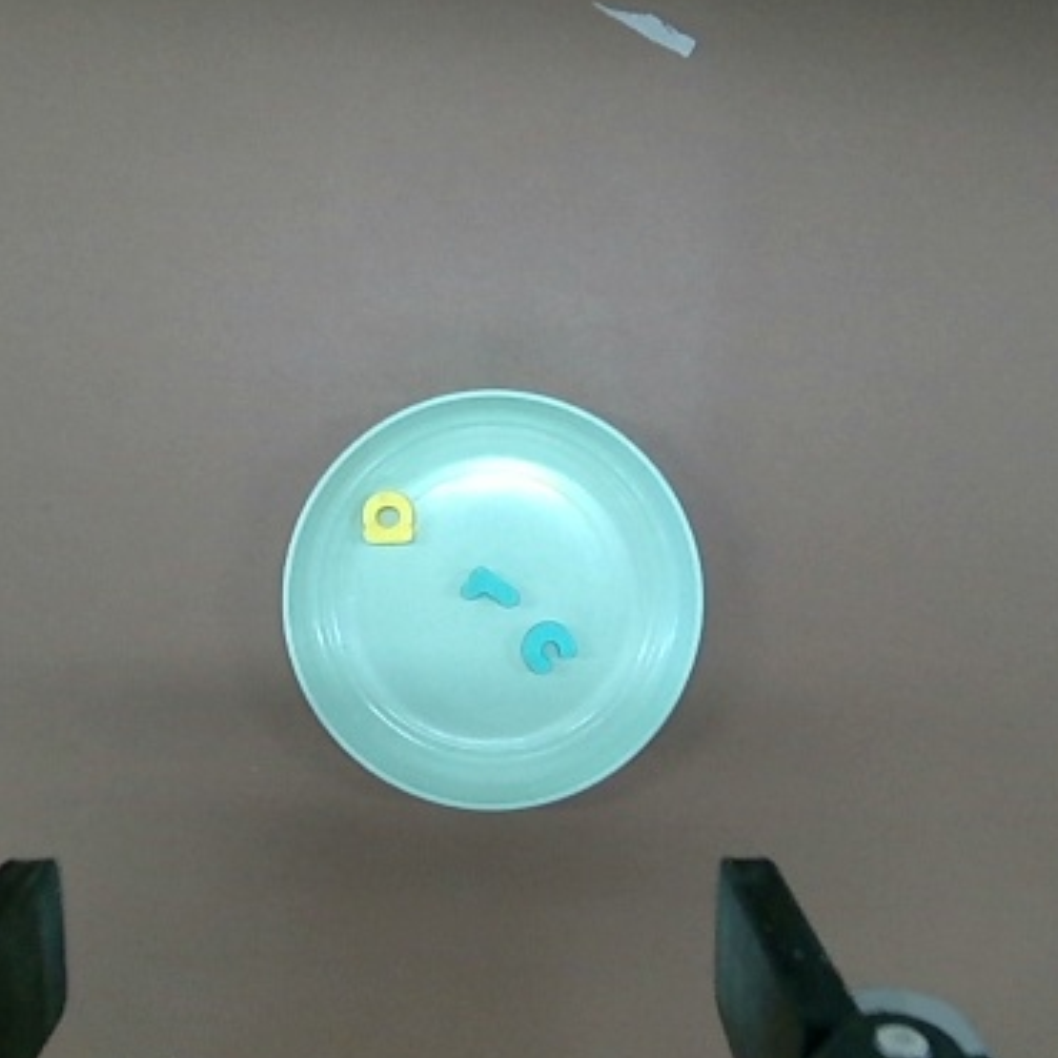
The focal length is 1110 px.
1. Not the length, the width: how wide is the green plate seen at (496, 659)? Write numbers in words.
Twenty centimetres.
